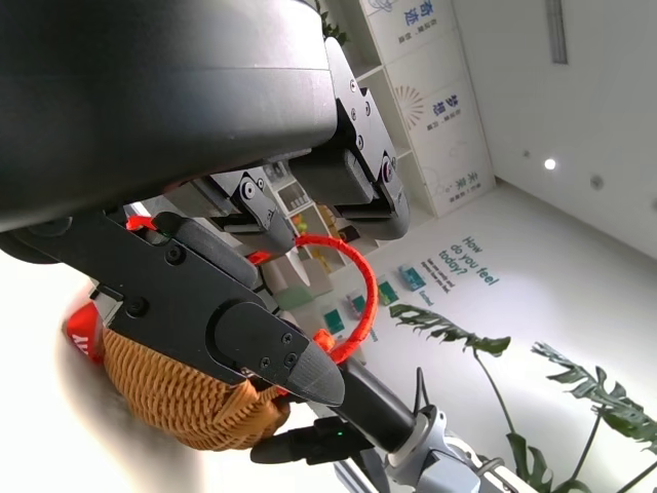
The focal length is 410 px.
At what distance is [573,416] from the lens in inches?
91.31

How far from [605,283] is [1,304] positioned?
10.868ft

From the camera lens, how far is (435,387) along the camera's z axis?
2.862 metres

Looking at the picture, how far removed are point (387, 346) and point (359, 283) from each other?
87.4cm

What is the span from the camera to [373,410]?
308 millimetres

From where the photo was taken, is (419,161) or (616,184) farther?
(419,161)

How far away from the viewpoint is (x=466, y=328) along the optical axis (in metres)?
3.103

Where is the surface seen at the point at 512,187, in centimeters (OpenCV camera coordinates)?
(177.8, -58.9, 403.3)

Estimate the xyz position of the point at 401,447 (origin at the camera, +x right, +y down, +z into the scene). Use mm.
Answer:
(53, 157, 316)

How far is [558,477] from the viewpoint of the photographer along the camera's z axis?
2142 millimetres

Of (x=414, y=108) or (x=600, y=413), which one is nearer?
(x=600, y=413)

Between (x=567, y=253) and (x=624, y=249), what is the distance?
14.58 inches

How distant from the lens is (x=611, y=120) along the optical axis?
2408 millimetres

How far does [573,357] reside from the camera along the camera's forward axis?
100.66 inches

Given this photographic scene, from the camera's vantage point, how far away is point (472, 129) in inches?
152.12

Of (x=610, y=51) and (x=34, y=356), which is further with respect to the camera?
(x=610, y=51)

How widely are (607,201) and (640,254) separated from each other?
17.50 inches
